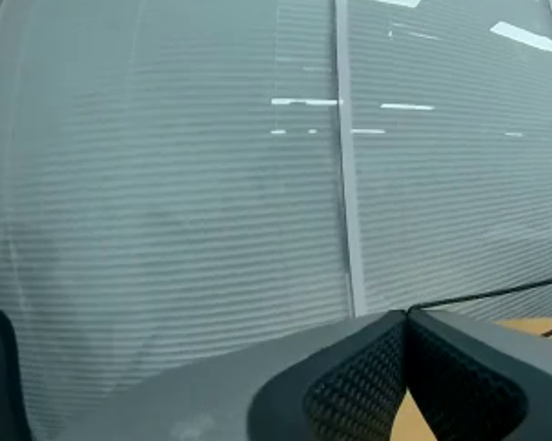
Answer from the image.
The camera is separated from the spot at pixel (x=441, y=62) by 0.651 m.
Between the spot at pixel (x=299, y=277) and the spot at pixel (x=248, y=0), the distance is 0.733 m.
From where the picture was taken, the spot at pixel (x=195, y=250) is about 0.695 m away.
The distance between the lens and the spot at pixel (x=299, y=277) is 0.706 m.
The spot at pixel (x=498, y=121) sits 0.671 m from the camera.
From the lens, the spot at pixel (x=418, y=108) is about 0.666 m away.
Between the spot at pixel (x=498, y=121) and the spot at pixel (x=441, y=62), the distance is 0.295 m.
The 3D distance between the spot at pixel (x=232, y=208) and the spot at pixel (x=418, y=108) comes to 0.570 m.
